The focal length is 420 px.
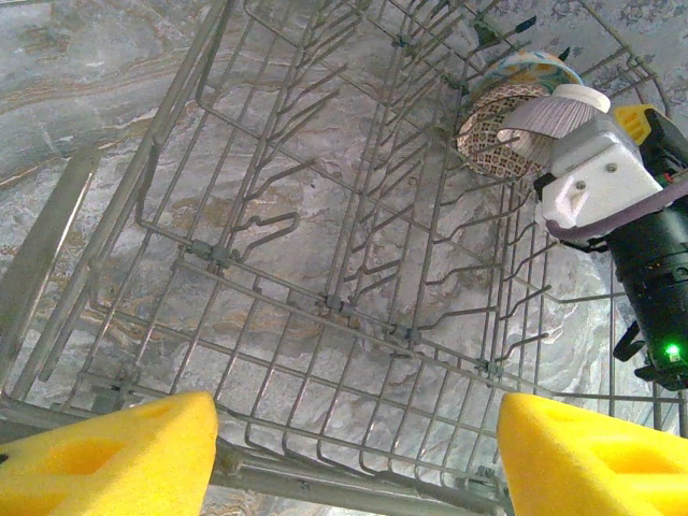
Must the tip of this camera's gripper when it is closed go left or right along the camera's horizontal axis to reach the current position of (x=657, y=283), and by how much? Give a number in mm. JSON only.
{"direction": "right", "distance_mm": 196}

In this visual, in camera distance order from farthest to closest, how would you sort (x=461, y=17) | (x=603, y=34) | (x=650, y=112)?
(x=603, y=34) > (x=461, y=17) > (x=650, y=112)

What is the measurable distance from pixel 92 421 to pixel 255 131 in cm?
34.8

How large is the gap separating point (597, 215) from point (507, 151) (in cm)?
23.7

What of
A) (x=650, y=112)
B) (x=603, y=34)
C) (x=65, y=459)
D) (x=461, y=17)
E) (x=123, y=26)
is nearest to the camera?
(x=65, y=459)

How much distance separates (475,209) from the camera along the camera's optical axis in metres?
0.516

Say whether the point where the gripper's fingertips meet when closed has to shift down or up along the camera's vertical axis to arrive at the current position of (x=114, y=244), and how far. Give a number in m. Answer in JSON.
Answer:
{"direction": "up", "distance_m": 0.045}

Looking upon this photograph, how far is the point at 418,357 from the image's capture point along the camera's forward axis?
0.410 meters

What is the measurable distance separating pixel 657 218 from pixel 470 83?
328 mm

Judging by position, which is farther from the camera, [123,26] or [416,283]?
[416,283]

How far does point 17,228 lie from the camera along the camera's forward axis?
0.287 meters

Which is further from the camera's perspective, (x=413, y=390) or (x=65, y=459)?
(x=413, y=390)

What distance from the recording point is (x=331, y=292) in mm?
398

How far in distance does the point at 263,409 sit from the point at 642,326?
28.2 cm

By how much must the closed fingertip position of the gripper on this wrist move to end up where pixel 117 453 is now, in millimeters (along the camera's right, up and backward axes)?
(-38, 4, 26)

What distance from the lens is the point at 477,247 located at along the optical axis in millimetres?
503

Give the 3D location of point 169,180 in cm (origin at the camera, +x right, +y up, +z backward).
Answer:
(-14.8, 6.5, -34.5)

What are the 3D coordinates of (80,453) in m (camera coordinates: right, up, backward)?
(-0.045, -0.033, -0.070)

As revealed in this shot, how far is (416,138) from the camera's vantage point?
19.46 inches

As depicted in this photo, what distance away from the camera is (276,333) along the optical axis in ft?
1.183

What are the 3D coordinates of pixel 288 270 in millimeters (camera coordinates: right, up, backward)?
(-54, -10, -379)

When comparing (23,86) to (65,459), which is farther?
(23,86)

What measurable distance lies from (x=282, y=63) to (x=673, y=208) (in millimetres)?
359

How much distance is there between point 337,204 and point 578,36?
430 millimetres

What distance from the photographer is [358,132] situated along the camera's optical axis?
0.453 metres

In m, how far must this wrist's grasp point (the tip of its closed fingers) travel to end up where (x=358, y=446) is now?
0.307

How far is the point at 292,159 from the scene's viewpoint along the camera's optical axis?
0.407 m
